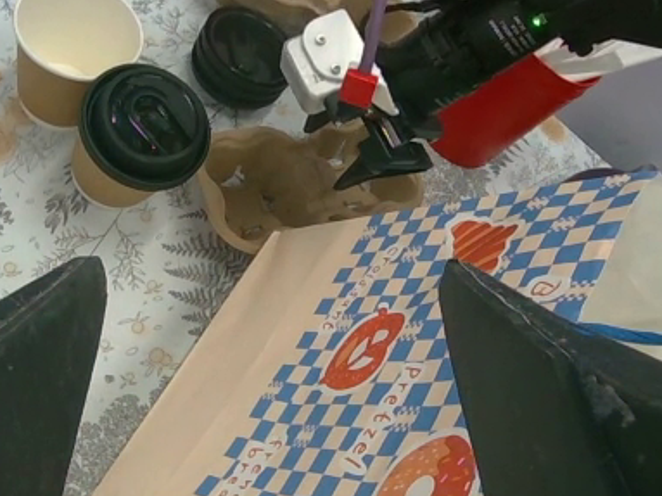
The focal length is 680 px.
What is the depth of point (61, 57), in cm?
47.7
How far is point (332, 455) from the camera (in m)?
0.293
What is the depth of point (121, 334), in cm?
47.5
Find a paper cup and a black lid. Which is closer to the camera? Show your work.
Paper cup: pixel (78, 30), depth ≈ 48.3 cm
Black lid: pixel (144, 121), depth ≈ 43.5 cm
Compare the depths: 43.5 < 48.3
Closer to the camera: black lid
